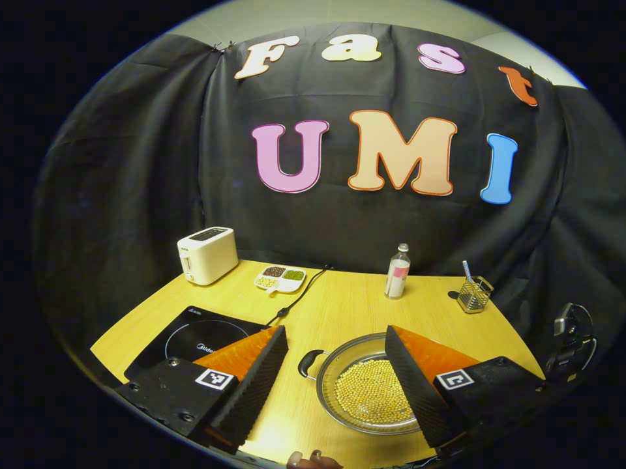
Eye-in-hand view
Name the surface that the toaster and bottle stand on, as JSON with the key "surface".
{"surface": "light wooden table"}

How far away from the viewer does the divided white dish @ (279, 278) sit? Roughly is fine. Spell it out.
sixty-seven centimetres

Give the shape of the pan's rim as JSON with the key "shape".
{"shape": "round"}

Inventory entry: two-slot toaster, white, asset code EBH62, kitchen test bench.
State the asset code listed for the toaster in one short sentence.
The toaster's asset code is EBH62.

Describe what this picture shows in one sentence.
A two-jawed gripper reaches over a table holding a pan of small yellow pieces, a hot plate, a white toaster, a divided dish and a bottle, with colorful letters on a black curtain behind.

